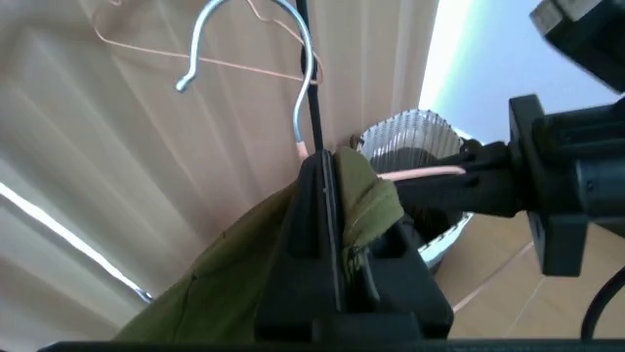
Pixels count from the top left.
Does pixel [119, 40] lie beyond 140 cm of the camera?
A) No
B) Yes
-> A
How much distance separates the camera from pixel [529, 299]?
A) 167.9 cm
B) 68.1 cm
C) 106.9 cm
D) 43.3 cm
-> C
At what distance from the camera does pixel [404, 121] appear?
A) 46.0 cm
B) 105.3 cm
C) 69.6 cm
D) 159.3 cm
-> B
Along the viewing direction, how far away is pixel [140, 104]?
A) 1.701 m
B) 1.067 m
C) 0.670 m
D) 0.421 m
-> C
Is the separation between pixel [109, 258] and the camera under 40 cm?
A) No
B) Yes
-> A
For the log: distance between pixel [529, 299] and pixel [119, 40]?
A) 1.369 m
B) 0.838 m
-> A
